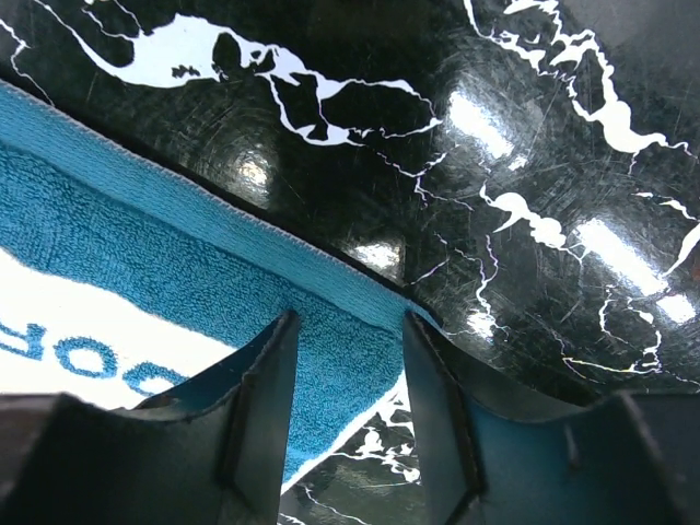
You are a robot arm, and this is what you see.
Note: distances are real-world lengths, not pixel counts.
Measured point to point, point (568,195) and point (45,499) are 13.2 cm apart.
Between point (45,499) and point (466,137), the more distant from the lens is point (466,137).
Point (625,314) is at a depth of 15.1 cm.
